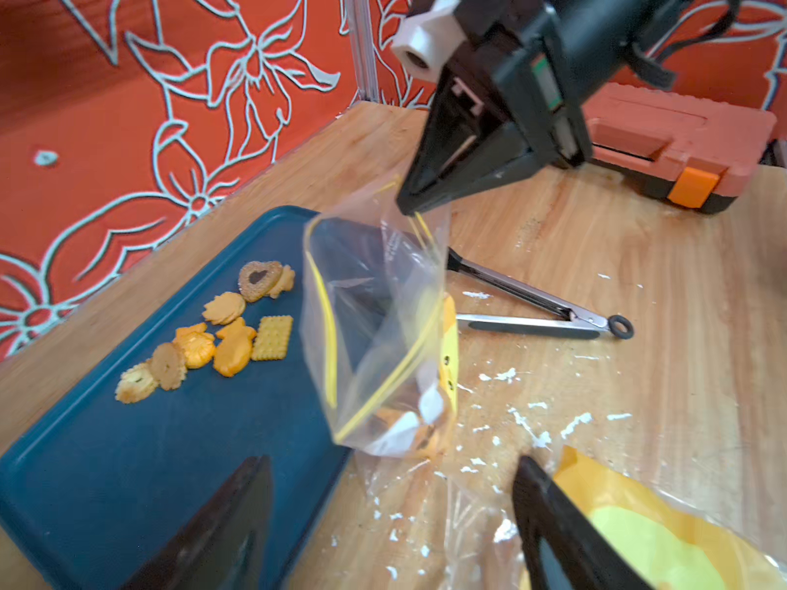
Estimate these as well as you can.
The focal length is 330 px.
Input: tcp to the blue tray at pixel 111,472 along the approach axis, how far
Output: Looking down the gripper's axis, the fingertips are behind the blue tray at pixel 111,472 by 0.113 m.
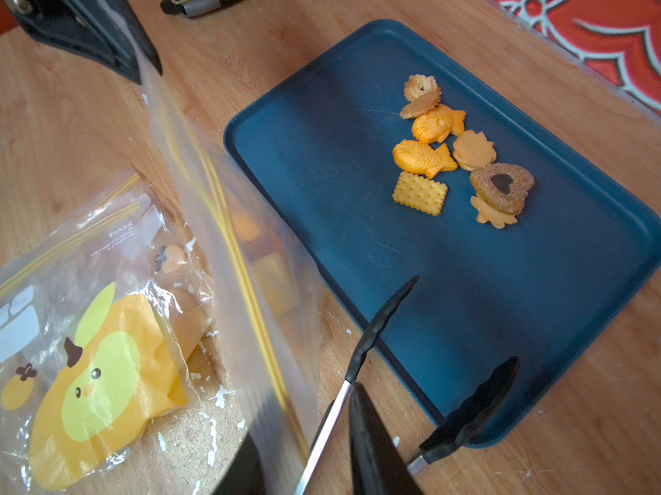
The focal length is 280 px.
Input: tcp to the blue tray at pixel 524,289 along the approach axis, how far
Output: Looking down the gripper's axis, the fingertips are behind the blue tray at pixel 524,289 by 0.143 m.
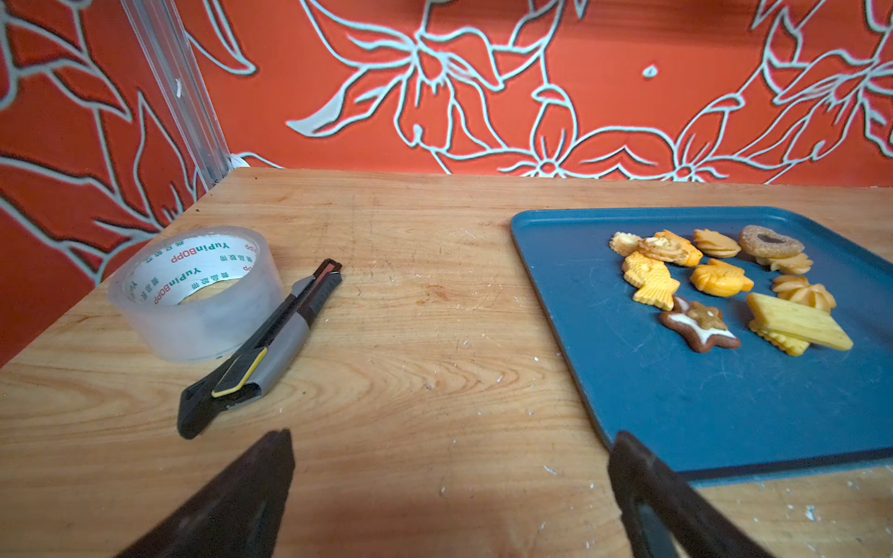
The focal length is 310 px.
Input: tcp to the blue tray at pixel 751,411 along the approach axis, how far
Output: Looking down the gripper's axis, the fingertips are behind the blue tray at pixel 751,411 by 0.078 m.
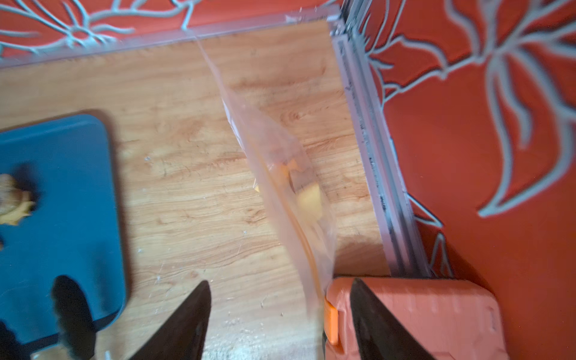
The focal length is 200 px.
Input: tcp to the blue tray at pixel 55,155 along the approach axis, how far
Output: Looking down the gripper's axis, the fingertips are behind the blue tray at pixel 55,155 by 0.206 m.
